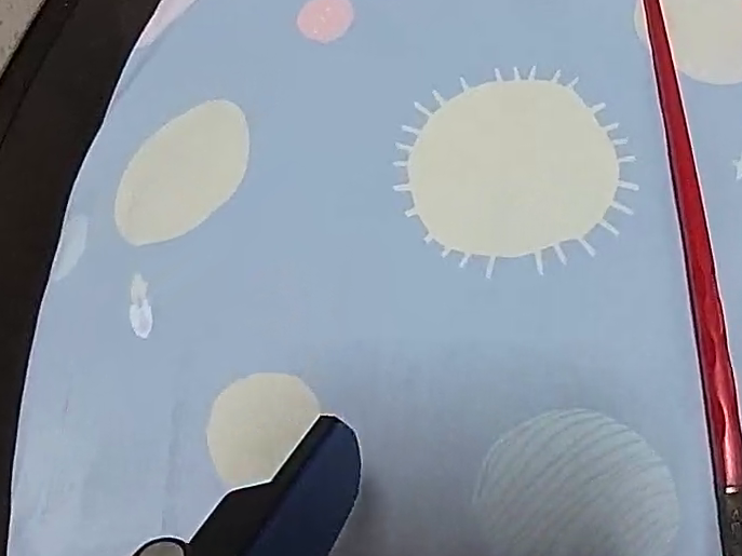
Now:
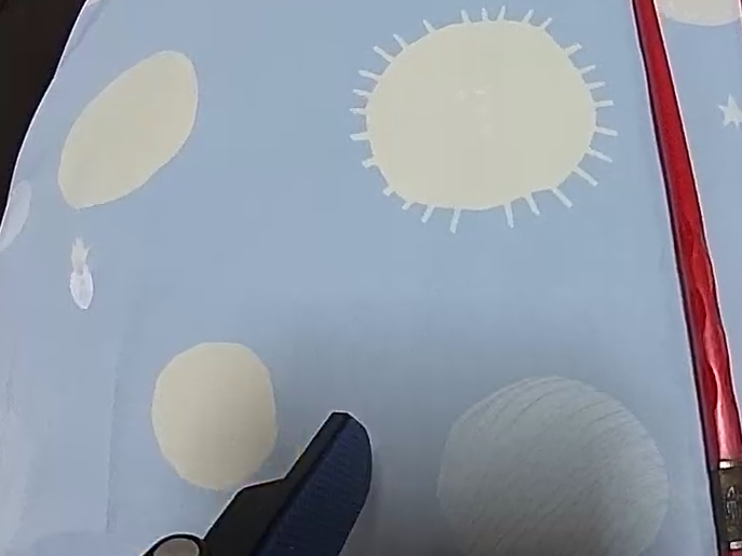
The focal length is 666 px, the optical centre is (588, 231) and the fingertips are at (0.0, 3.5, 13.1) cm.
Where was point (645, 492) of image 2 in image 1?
[656, 513]
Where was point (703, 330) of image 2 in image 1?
[713, 367]
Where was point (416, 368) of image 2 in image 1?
[452, 399]
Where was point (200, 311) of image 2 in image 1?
[251, 344]
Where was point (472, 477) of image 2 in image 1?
[501, 497]
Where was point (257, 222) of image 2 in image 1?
[307, 264]
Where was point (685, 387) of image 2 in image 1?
[695, 418]
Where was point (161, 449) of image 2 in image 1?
[214, 464]
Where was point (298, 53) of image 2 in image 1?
[343, 107]
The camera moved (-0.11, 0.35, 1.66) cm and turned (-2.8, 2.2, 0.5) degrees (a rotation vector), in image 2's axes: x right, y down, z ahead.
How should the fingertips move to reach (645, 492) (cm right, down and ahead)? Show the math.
In image 1: (656, 513)
Lens distortion: too large to triangulate
Estimated depth ~ 13.6 cm
Right of the camera ~ 1.2 cm
Down from the camera ~ 5.7 cm
From the fingertips = (right, down, depth) - fingertips = (1.2, 5.7, 13.6) - (0.0, 3.5, 13.1) = (1.2, 2.2, 0.5) cm
Between the fingers? no
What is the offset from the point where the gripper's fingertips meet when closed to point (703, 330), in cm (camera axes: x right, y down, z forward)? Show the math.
In image 1: (713, 367)
Lens distortion: small
Without the rotation = (713, 367) rotated by (2.8, -2.2, -0.5) degrees = (687, 332)
Parallax in x = 687 - 703 = -16 px
Pixels from centre = 687 - 588 = 99 px
Depth = (focal length * move right - pixels from centre * move ahead) / parallax = (666 * (-0.11) - 99 * 1.66) / (-16) = (-73.26 - 164.34) / (-16) = -237.6 / (-16) = 14.8 cm
Right of the camera = (x - centre x) * depth / focal length = (703 - 588) * 14.8 / 666 = 2.6 cm
Down from the camera = (y - centre y) * depth / focal length = (330 - 231) * 14.8 / 666 = 2.2 cm
From the fingertips = (right, down, depth) - fingertips = (2.6, 2.2, 14.8) - (0.0, 3.5, 13.1) = (2.6, -1.3, 1.7) cm
Between the fingers? no
